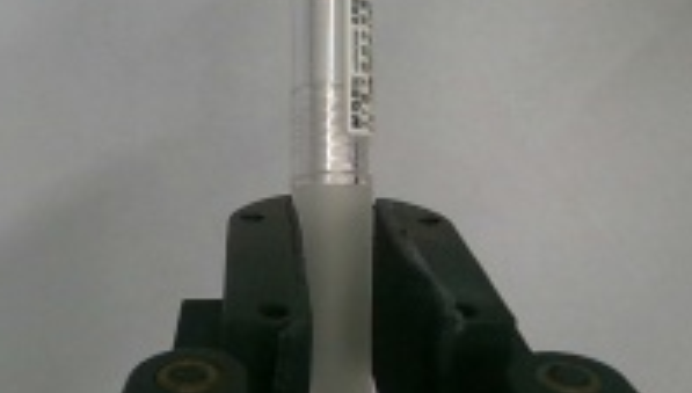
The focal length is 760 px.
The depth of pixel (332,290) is 10.0 cm.
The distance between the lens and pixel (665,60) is 21.1 cm.
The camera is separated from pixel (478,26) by 19.1 cm.
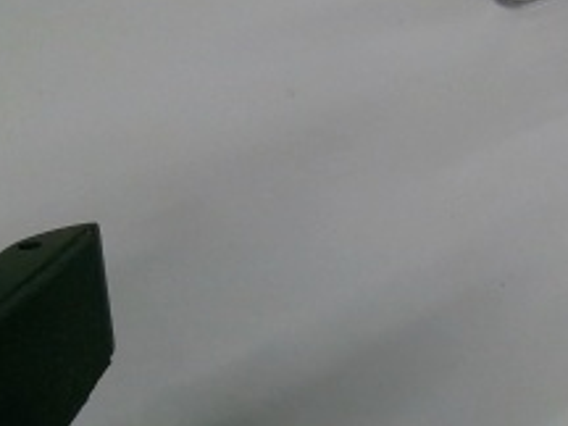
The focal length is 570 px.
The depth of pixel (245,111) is 16.2 cm.
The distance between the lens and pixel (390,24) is 18.1 cm.
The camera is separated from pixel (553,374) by 13.9 cm.
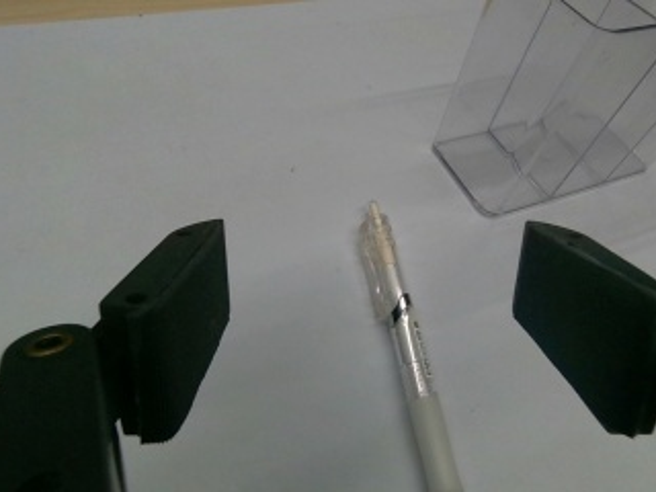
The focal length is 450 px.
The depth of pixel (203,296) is 8.9 cm.
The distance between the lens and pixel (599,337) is 8.0 cm.
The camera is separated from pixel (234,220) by 21.0 cm.
